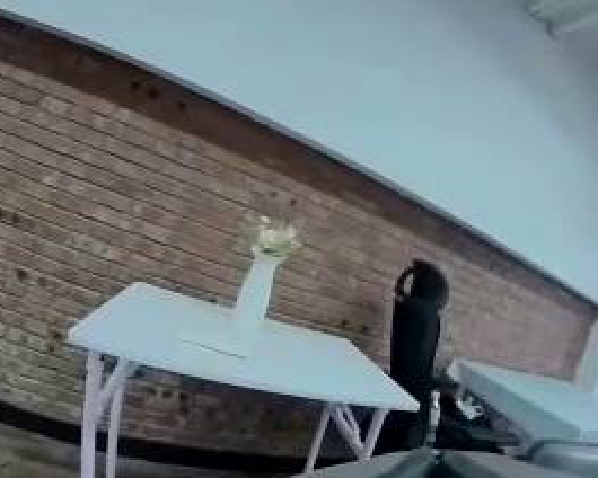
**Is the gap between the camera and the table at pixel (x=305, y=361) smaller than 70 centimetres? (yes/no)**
no

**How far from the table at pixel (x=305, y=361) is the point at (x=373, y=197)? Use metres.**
0.863

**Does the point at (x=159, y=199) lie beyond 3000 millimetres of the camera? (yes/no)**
no

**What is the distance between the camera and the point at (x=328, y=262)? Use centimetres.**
149.1

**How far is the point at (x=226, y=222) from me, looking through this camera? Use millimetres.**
1402

